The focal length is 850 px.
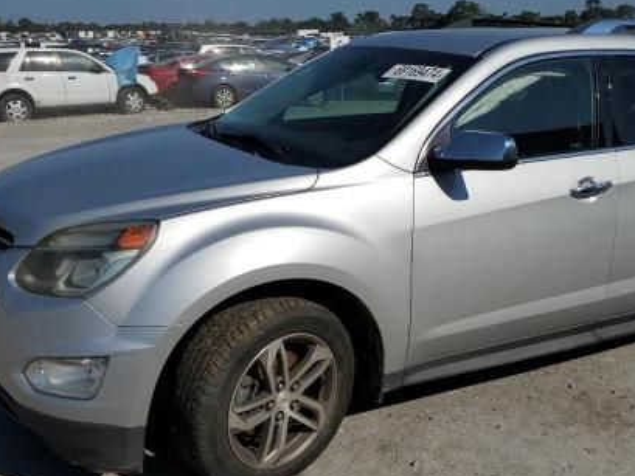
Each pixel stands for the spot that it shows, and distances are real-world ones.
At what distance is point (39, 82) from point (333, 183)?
16856 mm

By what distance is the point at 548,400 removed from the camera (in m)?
4.06

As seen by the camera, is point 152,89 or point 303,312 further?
point 152,89

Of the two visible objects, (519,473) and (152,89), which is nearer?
(519,473)

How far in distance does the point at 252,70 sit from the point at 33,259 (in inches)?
749

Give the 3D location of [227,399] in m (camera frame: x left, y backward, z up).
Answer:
(0.32, -3.02, -0.58)

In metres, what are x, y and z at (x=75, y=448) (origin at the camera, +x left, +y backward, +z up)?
(0.84, -2.95, -0.73)

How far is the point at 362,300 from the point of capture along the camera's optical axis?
3277 mm

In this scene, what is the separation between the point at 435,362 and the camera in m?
3.62

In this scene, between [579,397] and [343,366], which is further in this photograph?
[579,397]

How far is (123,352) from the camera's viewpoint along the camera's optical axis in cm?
285

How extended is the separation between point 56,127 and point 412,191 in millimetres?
14346

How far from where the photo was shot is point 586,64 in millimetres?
3968

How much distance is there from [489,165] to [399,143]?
1.22ft

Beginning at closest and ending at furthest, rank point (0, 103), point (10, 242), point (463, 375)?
point (10, 242) → point (463, 375) → point (0, 103)

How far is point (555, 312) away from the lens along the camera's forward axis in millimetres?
3868

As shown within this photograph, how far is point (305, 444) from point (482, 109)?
1.60 m

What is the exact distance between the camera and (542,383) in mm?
4255

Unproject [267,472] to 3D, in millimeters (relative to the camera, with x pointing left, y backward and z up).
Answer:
(190, -3223, -898)

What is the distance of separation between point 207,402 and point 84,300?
55cm

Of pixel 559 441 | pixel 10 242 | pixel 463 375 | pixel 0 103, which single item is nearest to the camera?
pixel 10 242

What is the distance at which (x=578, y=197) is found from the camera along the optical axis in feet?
12.4

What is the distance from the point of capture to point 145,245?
9.51 ft
